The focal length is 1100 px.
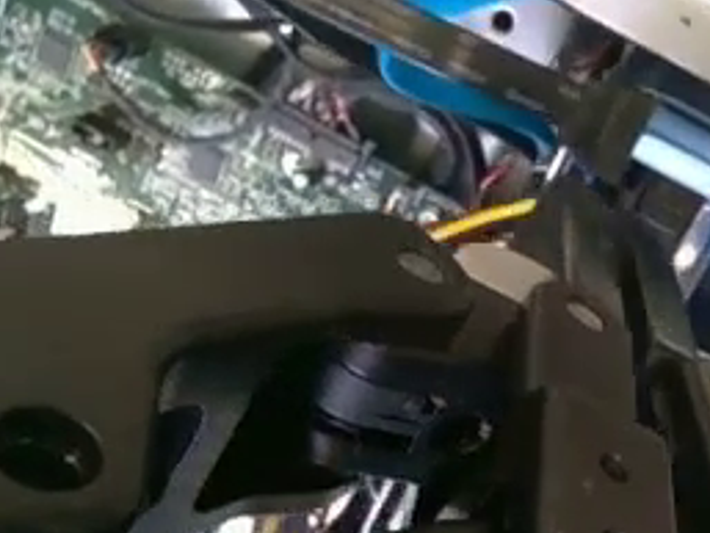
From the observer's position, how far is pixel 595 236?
15.4cm

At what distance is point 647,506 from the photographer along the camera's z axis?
0.086m

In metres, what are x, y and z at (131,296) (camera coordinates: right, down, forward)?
(-0.017, 0.002, 0.091)

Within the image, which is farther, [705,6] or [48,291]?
[705,6]

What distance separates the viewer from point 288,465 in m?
0.107

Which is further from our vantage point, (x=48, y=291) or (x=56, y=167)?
(x=56, y=167)

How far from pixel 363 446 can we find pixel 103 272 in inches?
1.24

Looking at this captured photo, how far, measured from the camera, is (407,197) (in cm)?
34.0

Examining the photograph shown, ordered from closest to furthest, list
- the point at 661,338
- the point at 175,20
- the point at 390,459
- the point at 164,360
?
the point at 164,360
the point at 390,459
the point at 661,338
the point at 175,20

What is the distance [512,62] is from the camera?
0.157 m

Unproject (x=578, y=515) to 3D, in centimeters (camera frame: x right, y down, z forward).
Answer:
(1.7, 1.9, 8.2)

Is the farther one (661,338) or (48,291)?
(661,338)

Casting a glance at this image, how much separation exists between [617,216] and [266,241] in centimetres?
7.4

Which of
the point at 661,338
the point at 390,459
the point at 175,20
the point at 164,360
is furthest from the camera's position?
the point at 175,20

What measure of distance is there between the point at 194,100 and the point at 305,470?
26.4 centimetres

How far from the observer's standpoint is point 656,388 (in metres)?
0.124

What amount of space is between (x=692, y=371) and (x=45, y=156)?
0.300 meters

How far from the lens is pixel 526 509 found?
8.3 cm

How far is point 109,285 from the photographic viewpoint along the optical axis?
9.1cm

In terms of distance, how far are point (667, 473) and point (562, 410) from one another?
0.035 feet

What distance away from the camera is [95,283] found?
0.297 ft

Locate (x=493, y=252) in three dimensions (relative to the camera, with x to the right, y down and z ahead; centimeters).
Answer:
(1.6, -0.2, 12.8)
